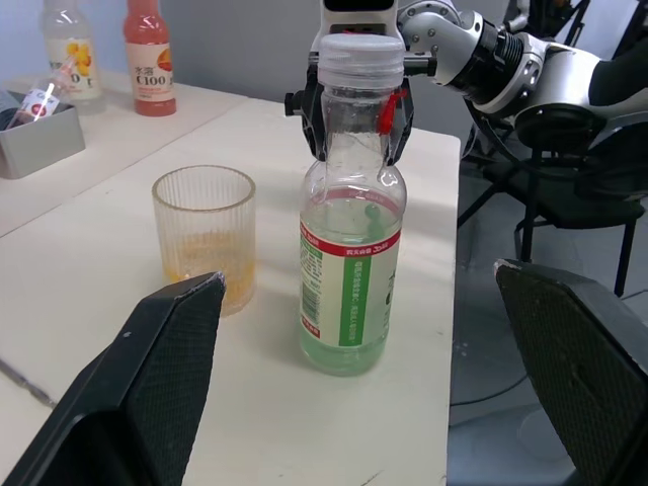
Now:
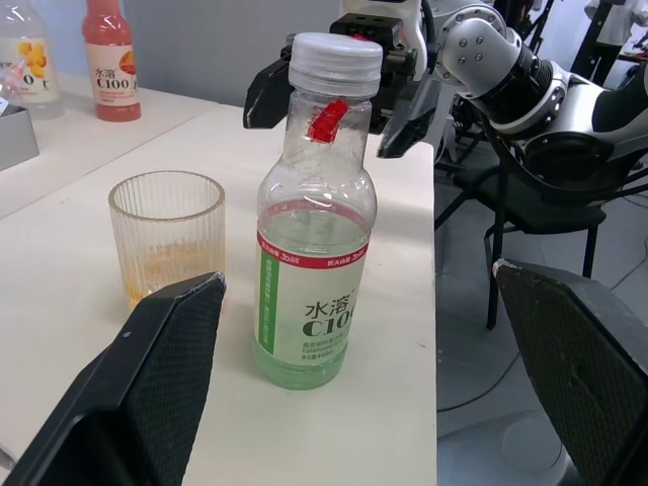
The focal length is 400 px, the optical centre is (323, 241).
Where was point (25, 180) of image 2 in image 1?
[74, 173]
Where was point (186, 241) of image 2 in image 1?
[221, 230]
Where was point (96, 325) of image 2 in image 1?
hidden
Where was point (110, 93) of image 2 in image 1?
[149, 89]
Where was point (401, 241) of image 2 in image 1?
[423, 233]
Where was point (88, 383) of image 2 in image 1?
on the gripper
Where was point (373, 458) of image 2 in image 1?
[388, 433]
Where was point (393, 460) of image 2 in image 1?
[407, 436]
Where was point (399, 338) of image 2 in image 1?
[418, 326]
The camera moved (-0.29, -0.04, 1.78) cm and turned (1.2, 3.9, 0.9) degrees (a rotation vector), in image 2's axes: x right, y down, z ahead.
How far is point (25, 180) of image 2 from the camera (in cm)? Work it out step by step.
Same point in image 1: (74, 173)
Lens distortion: small
With the camera's turn undone = (74, 173) rotated by (-1.2, -3.9, -0.9) degrees = (34, 183)
Shift in x = 34 - 25 = 9 px, too small to triangulate
Depth by eye: about 41.5 cm
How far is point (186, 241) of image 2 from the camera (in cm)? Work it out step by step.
Same point in image 1: (221, 230)
Lens distortion: small
With the camera's turn undone = (221, 230) rotated by (-1.2, -3.9, -0.9) degrees = (191, 240)
Shift in x = 191 - 186 = 5 px, too small to triangulate
Depth by eye: about 23.5 cm
